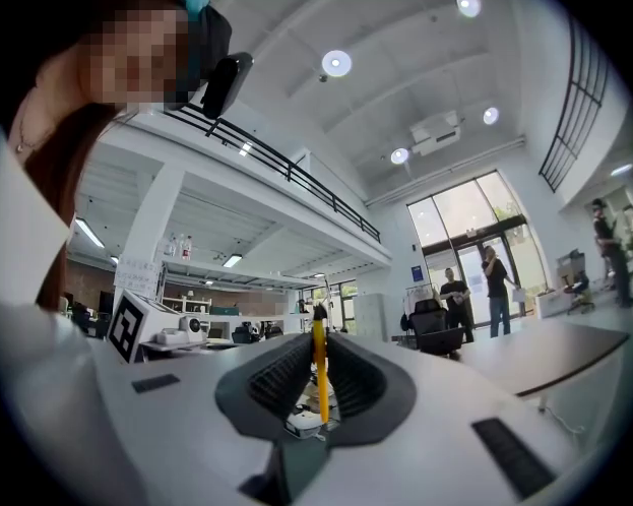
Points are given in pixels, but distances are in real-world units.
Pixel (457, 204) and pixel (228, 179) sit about 6172 mm from each other.
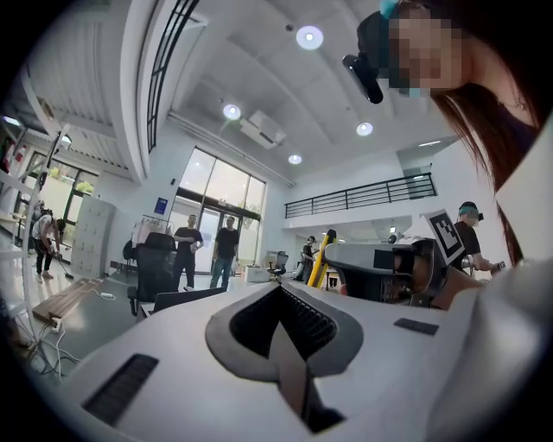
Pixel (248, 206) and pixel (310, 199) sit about 2878 mm from each other.
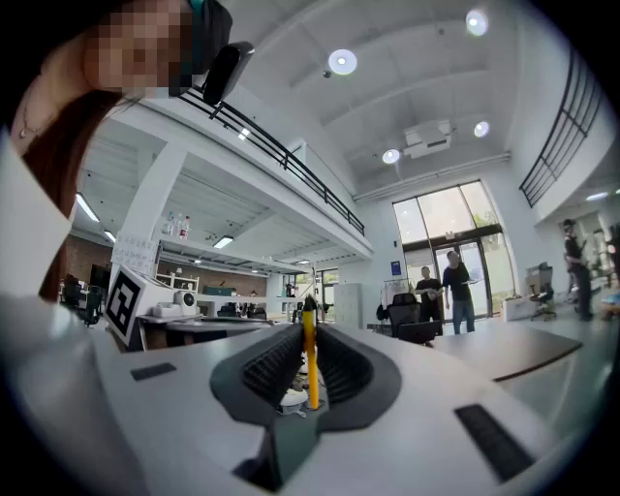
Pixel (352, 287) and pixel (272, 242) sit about 2967 mm from each other.
